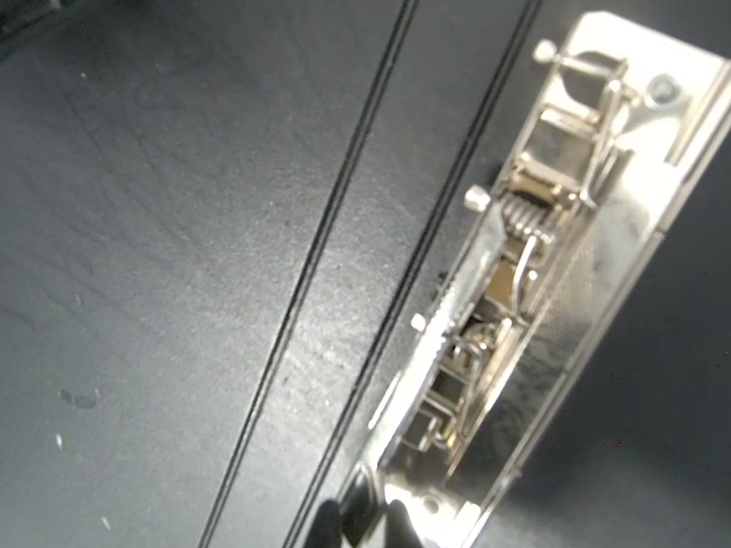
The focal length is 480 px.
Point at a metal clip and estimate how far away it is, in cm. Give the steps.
Pixel: (638, 106)
Edge pixels: (353, 544), (665, 35)
Size in the image = √((665 − 353)² + (544 − 35)²) = 597 px
Physical size ≈ 10.4 cm
Distance = focal length × physical size / size in the image = 480 × 10.4 / 597 = 8.4 cm
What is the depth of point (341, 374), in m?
0.105
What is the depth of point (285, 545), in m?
0.118
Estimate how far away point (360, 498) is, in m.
0.100
